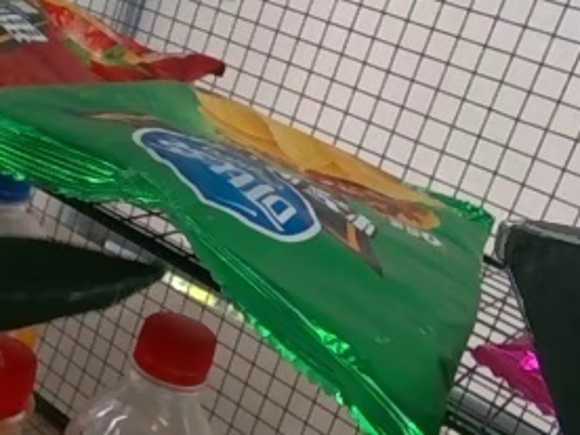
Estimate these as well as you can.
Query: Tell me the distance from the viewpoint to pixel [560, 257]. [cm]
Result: about 9.7 cm
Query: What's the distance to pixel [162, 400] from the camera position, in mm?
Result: about 300 mm
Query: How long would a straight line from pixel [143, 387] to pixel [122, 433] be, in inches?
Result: about 0.7 in
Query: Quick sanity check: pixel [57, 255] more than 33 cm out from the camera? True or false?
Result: false
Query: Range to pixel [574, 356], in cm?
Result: about 9.6 cm
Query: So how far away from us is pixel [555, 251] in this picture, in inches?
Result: about 3.8 in
